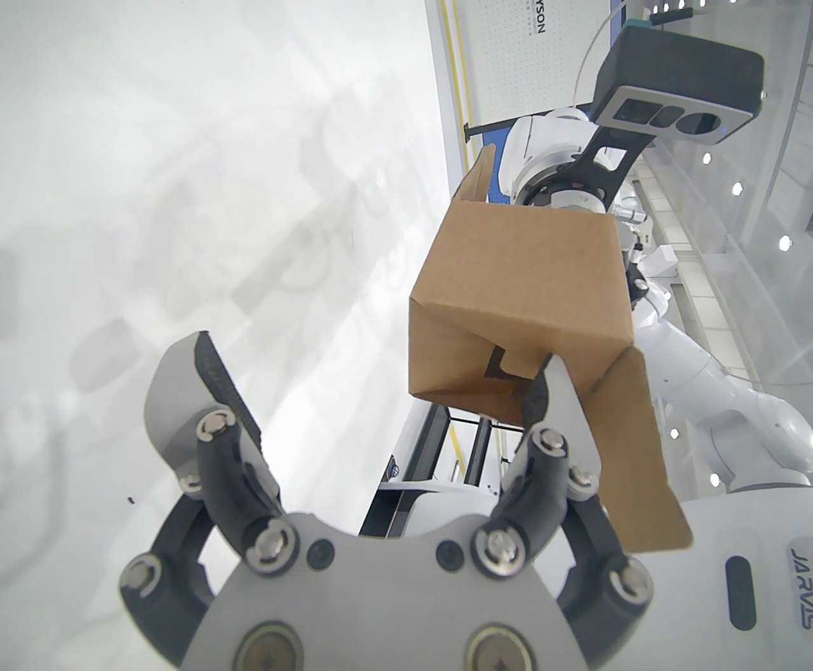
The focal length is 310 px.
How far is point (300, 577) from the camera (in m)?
0.05
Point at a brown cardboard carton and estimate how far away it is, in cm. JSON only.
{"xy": [512, 285], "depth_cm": 11.7}
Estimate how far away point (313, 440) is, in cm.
28.0
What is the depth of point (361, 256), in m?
0.33
